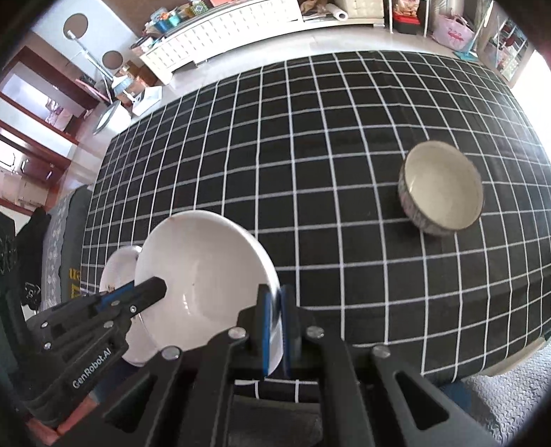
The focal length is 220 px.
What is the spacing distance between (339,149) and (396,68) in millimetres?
246

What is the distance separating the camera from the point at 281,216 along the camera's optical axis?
26.6 centimetres

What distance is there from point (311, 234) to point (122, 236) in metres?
0.36

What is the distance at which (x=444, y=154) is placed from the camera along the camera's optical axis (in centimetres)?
18.0

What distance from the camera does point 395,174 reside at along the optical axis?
238 mm

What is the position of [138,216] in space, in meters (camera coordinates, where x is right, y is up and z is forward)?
(-0.255, 0.017, 0.347)

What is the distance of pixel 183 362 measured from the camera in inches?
2.36

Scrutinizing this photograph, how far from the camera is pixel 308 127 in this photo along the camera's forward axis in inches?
11.48

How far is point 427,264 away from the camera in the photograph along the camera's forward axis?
199mm

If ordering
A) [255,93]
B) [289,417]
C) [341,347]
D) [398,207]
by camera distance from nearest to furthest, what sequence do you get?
[341,347]
[398,207]
[255,93]
[289,417]

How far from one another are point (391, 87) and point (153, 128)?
504 millimetres

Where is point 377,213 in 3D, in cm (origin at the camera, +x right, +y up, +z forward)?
(11.8, 1.2, 23.3)

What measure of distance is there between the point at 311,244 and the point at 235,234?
133 mm

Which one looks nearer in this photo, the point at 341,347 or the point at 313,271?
the point at 341,347

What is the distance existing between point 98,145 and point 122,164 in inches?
74.67

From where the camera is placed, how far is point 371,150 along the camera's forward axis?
10.05 inches

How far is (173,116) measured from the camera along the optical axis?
40.3 cm

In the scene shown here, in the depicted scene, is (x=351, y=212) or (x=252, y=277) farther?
(x=351, y=212)

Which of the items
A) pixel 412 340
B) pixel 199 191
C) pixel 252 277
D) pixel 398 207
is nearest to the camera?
pixel 252 277

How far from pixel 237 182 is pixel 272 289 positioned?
217 mm

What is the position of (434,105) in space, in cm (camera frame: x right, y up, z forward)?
(26.1, 20.0, 24.4)

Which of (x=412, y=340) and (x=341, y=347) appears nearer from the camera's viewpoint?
(x=341, y=347)

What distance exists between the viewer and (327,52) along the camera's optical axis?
938 mm
